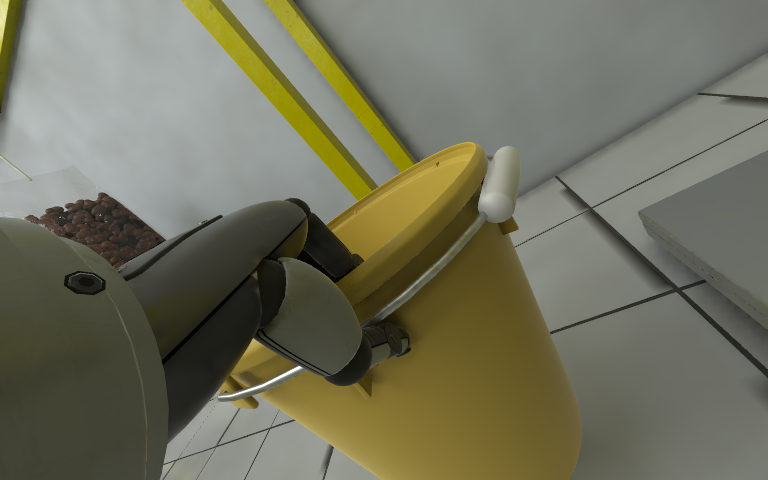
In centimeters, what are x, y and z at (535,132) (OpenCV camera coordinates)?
(43.6, -30.9, 81.4)

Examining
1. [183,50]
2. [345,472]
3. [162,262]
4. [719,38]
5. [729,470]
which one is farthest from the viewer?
[183,50]

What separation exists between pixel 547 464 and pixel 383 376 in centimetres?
16.8

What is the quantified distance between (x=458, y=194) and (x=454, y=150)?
0.145 metres

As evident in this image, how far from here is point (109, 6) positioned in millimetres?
861

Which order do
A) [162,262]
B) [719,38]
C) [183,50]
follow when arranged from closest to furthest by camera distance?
[162,262] → [719,38] → [183,50]

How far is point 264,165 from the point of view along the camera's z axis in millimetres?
1029

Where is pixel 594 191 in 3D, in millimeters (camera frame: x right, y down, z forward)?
(512, -118, 688)

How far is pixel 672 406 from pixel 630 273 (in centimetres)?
21.8

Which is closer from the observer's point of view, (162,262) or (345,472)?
(162,262)

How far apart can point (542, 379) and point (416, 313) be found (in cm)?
13.3

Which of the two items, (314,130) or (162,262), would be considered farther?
(314,130)

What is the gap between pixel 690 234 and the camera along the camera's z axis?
0.371 metres

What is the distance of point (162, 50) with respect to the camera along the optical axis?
0.896 metres

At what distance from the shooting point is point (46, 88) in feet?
3.413

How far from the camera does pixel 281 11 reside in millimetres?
742

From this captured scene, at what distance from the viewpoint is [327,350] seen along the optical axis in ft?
0.266

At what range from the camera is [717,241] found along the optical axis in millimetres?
343

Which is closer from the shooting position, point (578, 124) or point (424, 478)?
point (424, 478)

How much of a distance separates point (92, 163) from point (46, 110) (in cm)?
21.9

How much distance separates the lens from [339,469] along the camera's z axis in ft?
1.884

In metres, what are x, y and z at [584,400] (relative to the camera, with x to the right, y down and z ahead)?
(0.271, 0.217, 0.382)

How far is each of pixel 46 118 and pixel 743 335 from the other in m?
1.989
